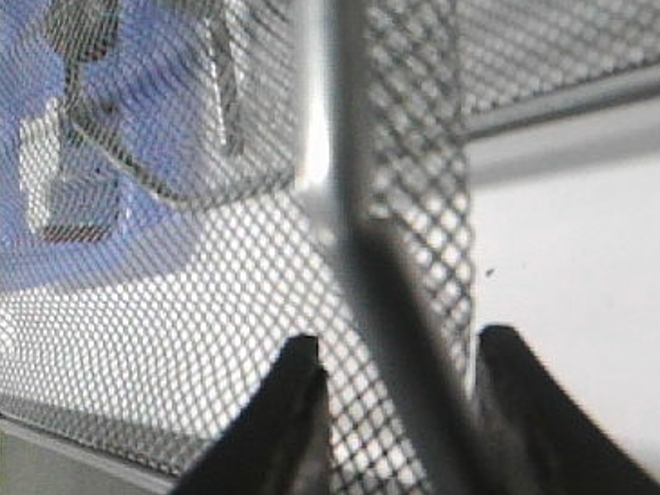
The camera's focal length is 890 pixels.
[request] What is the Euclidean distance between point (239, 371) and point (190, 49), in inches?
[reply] 3.2 inches
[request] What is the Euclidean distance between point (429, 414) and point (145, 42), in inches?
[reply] 6.6 inches
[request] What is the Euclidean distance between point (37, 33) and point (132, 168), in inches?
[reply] 2.4 inches
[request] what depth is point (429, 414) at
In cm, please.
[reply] 9.2 centimetres
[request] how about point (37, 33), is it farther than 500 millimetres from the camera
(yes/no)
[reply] no
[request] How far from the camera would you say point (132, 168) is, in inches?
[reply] 9.3 inches
